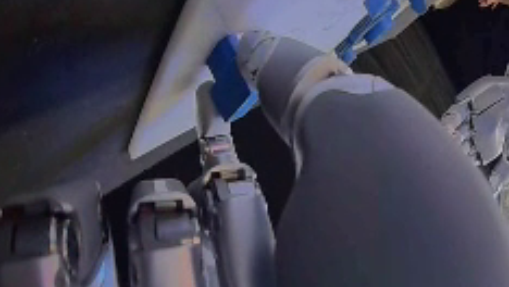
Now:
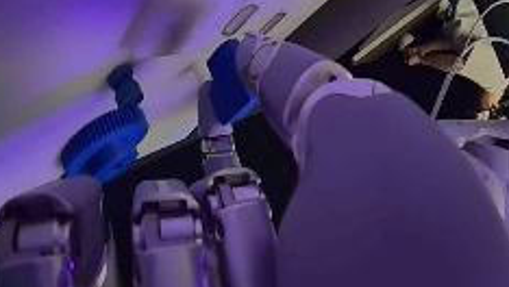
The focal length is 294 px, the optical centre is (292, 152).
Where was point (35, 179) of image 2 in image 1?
[327, 51]
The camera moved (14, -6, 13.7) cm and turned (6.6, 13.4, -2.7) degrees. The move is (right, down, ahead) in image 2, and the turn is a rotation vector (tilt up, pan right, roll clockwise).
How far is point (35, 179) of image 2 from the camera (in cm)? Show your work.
Same point in image 1: (327, 51)
Lens distortion: too large to triangulate
Depth ~ 14.9 cm
